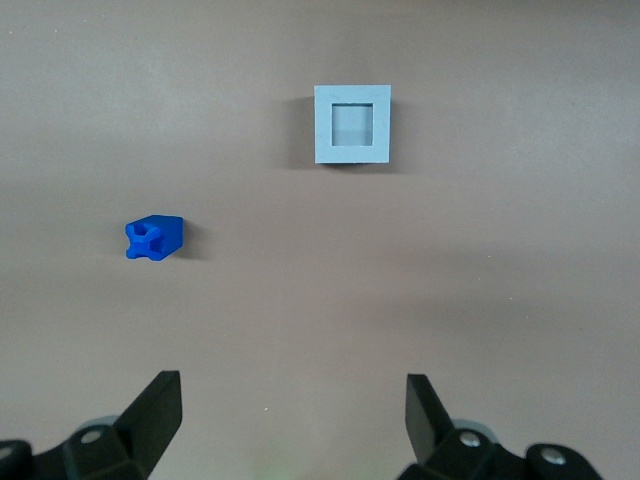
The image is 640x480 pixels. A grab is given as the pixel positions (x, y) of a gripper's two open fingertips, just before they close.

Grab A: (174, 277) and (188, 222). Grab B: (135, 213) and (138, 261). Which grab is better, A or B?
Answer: B

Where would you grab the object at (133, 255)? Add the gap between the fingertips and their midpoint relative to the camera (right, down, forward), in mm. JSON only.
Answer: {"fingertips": [[142, 266], [157, 211]], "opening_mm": 79, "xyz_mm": [-230, -2, 506]}

